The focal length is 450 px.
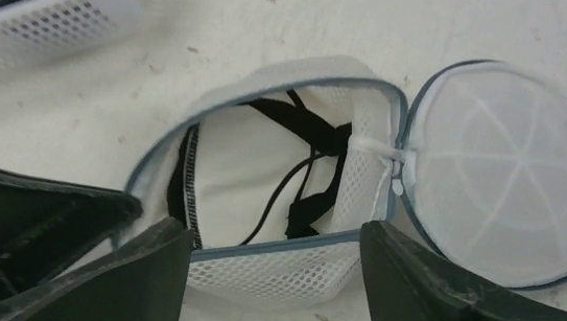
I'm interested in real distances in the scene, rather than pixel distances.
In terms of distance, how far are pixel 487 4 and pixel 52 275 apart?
1.272ft

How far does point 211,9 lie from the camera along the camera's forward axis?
45.8 cm

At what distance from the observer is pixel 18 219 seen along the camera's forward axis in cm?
23.0

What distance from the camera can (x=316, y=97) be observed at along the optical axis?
0.311 meters

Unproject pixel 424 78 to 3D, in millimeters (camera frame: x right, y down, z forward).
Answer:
(117, -67, 378)

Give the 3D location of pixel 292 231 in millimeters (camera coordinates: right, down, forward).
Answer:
(6, 47, 299)

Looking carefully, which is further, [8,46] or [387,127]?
[8,46]

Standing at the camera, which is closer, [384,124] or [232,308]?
[384,124]

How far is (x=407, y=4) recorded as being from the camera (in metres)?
0.409

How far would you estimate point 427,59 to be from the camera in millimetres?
384

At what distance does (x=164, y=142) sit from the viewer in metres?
0.270

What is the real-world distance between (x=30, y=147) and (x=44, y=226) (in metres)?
0.246

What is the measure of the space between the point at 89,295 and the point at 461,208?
0.302 metres

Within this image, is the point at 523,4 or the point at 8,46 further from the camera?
the point at 8,46

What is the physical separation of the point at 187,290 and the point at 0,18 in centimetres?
26.7

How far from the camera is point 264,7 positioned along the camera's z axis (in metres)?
0.443

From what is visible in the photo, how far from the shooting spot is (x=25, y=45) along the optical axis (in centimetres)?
42.9

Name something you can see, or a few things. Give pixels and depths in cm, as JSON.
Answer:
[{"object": "black bra", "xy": [319, 206], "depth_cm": 29.6}]
